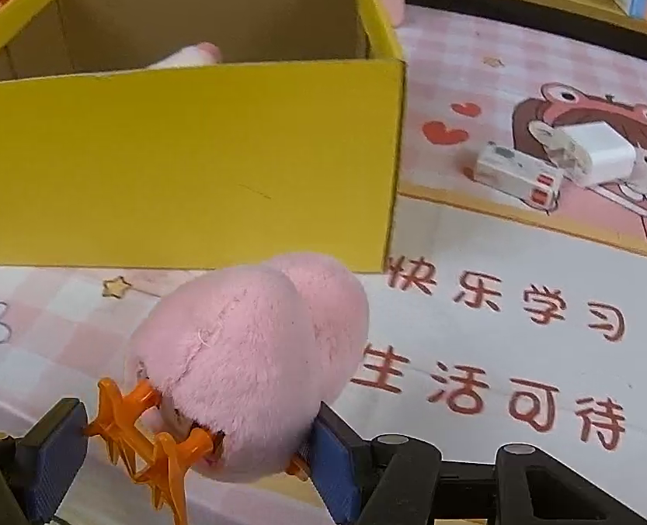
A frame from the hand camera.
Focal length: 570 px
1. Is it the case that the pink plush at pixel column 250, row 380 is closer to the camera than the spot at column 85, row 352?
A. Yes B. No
A
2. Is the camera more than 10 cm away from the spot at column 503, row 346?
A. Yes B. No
A
